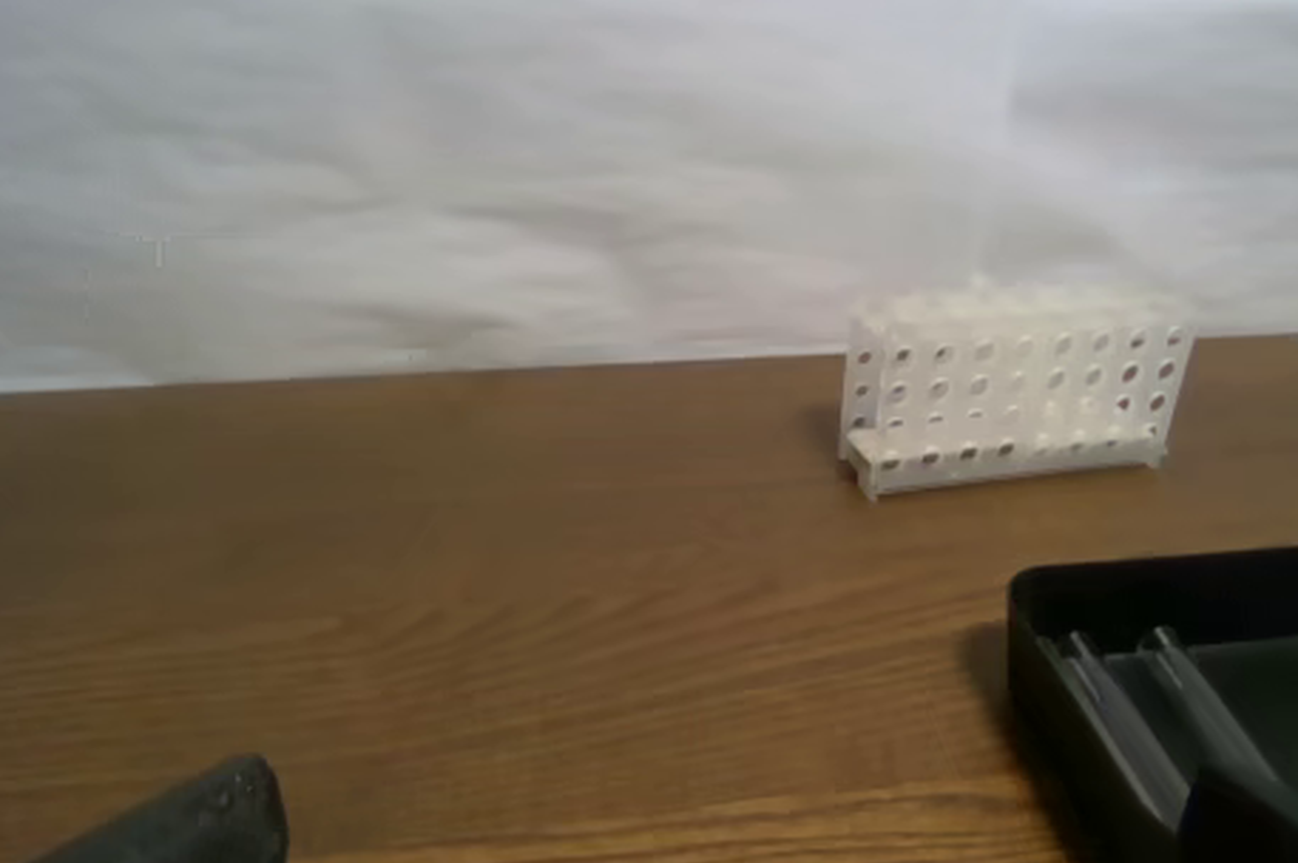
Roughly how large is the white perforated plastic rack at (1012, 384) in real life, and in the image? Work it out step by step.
Actual span ≈ 18.2 cm
Edge pixels: (844, 401), (1185, 363)
Span in the image = sqrt((1185 - 844)^2 + (401 - 363)^2) = 343 px
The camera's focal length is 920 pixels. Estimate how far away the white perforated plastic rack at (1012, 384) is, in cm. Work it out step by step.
Depth = focal length * actual span / span in the image = 920 * 18.2 / 343 = 48.8 cm
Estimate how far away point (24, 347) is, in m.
0.55
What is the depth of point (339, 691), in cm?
35.1
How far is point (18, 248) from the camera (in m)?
0.52
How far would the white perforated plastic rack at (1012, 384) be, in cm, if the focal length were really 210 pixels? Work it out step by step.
Depth = focal length * actual span / span in the image = 210 * 18.2 / 343 = 11.1 cm
